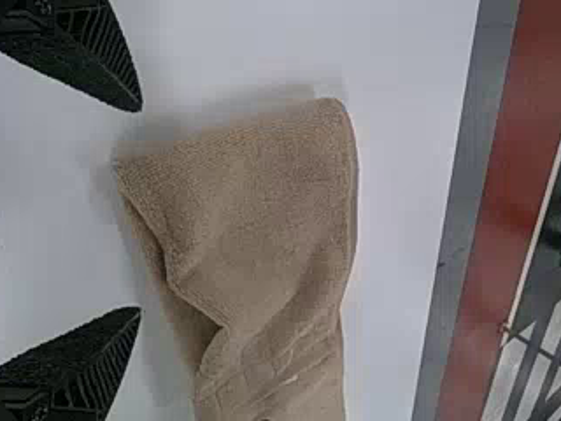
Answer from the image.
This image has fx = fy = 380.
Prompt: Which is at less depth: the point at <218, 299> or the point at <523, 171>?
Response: The point at <218, 299>

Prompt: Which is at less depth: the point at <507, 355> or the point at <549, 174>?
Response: The point at <549, 174>

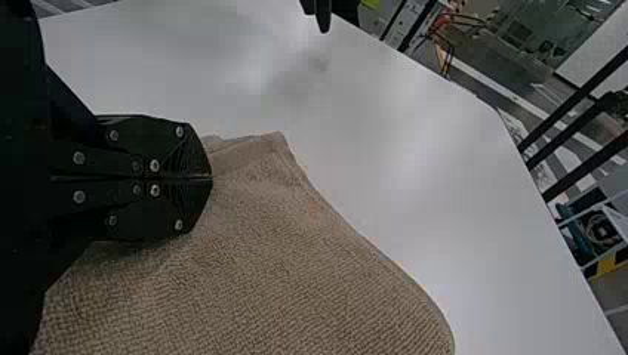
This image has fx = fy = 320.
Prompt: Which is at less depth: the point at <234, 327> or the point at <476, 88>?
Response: The point at <234, 327>

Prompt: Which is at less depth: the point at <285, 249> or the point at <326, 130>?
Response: The point at <285, 249>

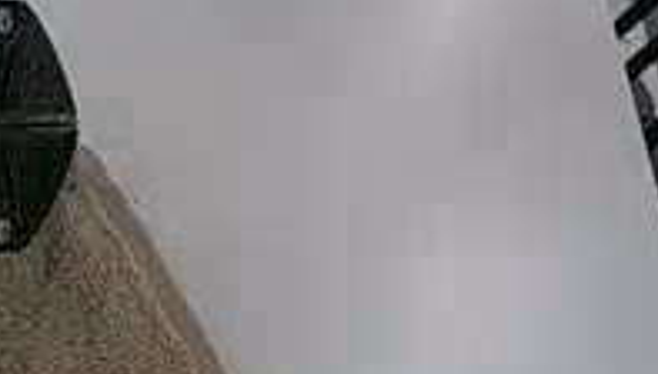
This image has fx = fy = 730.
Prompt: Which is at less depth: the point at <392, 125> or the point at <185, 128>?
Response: The point at <185, 128>

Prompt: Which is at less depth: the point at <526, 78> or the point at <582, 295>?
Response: The point at <582, 295>

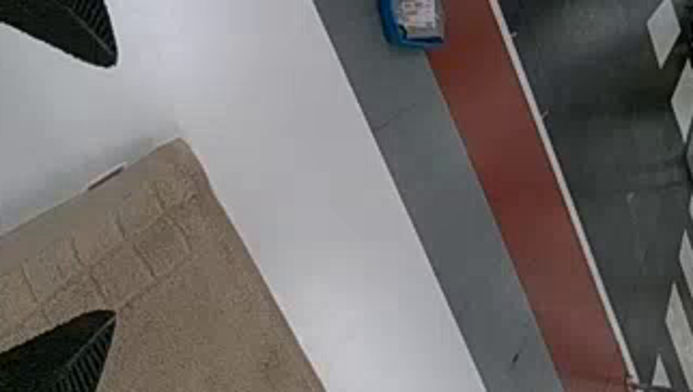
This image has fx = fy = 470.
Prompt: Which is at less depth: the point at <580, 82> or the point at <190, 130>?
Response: The point at <190, 130>

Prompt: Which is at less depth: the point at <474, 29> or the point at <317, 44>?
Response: The point at <317, 44>

